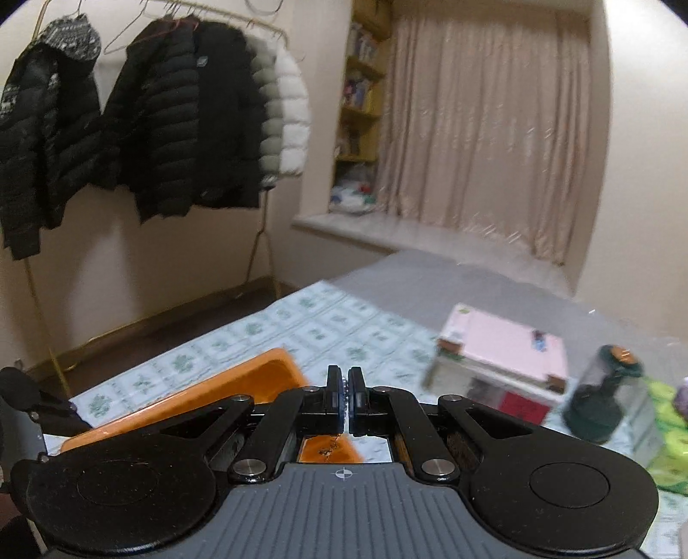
> Would you say the spot at pixel (121, 317) sits under 2000 millimetres away from the camera? Yes or no?
yes
> Depth check: which is nearer the camera, the spot at pixel (366, 154) or the spot at pixel (607, 241)?
spot at pixel (607, 241)
> The spot at pixel (585, 319) and the spot at pixel (380, 201): which one is nearer to the camera?
spot at pixel (585, 319)
> am i right that the spot at pixel (517, 476) is further from camera than the spot at pixel (384, 261)
Yes or no?
no
> I need the actual distance from the spot at pixel (121, 317) to the spot at pixel (384, 261), not the on-screen one. Give it in mm. Roughly is fine. Just the number.
1166
